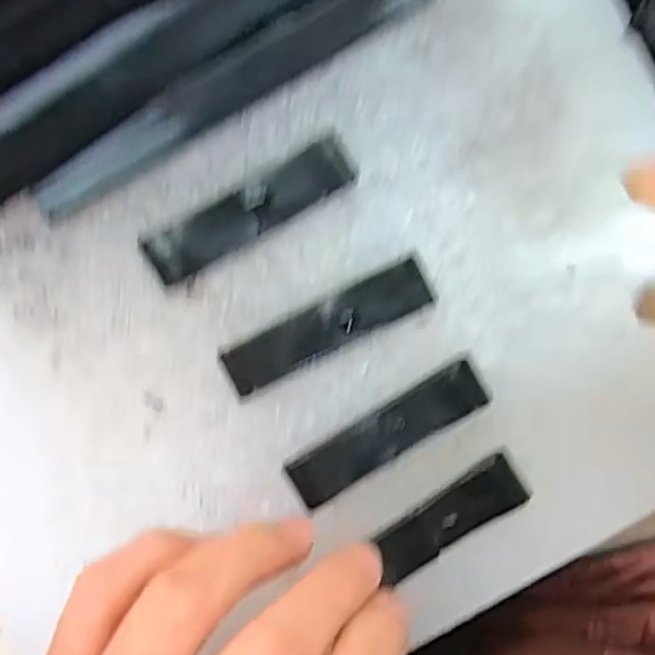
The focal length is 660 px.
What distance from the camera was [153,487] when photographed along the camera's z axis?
0.641ft

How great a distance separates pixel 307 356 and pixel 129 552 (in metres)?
0.07

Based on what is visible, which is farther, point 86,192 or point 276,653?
point 86,192

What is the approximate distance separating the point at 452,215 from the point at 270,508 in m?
0.11

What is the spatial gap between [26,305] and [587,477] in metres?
0.18

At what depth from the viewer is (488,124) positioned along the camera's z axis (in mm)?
208

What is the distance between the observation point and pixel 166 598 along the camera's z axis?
0.464ft

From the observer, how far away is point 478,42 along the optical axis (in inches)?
8.20

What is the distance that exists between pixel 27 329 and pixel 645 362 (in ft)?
0.63

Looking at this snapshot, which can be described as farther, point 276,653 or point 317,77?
point 317,77

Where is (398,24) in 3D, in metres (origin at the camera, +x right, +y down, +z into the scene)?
(0.022, -0.094, 0.205)

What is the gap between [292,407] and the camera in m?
0.20

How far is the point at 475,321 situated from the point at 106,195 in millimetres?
118

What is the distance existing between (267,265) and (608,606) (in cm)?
26.1

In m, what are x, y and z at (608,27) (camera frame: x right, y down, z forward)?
(0.090, -0.096, 0.211)

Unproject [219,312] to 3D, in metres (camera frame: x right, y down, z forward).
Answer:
(-0.032, -0.005, 0.198)

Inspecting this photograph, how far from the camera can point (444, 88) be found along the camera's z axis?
20.7 cm

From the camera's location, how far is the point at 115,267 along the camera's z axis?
0.640 ft

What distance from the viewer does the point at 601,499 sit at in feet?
0.69

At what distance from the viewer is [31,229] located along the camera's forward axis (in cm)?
19.2
